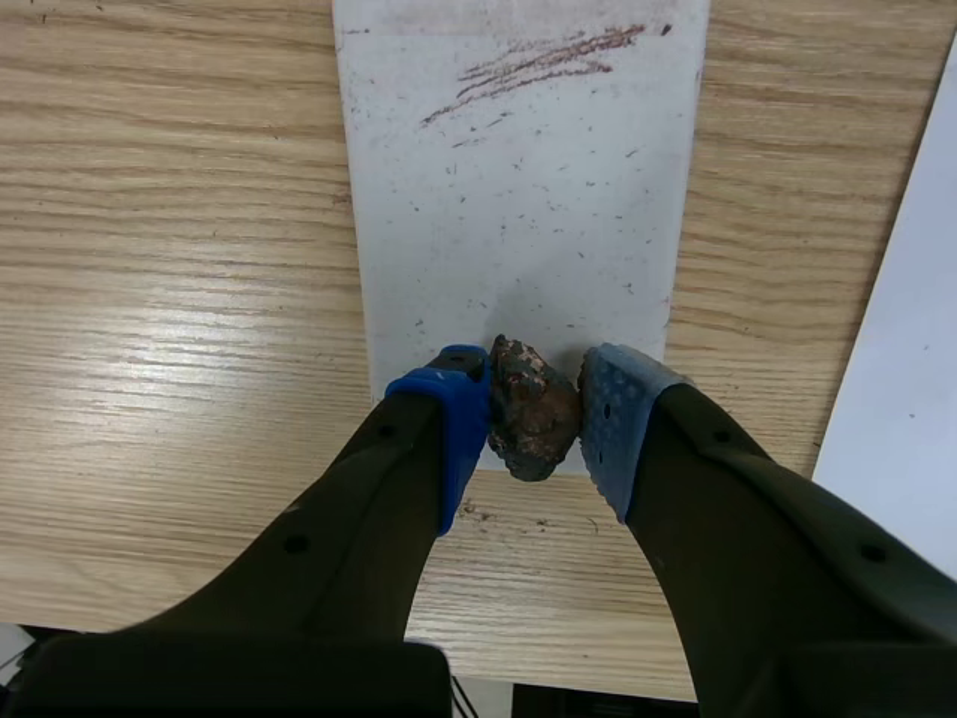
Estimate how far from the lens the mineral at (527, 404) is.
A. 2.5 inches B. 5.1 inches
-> B. 5.1 inches
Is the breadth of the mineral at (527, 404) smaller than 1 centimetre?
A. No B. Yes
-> A. No
